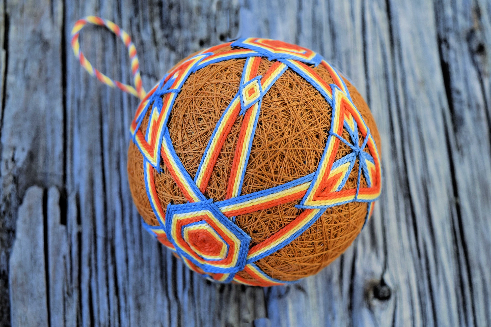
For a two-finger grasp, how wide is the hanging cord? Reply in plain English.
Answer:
The real-world width of the hanging cord is close to 2.1 cm.
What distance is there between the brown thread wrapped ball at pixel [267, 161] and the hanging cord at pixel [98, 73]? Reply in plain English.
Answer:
Taking depth into account, the brown thread wrapped ball at pixel [267, 161] and the hanging cord at pixel [98, 73] are 8.5 cm apart.
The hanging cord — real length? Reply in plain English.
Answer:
The longest measurement of the hanging cord is around 3.9 cm.
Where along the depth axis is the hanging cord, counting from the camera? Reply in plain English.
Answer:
In camera coordinates, the hanging cord has a depth of 15.4 cm.
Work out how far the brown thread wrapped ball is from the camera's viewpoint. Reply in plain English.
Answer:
The brown thread wrapped ball has a depth from the camera of 10.5 cm.
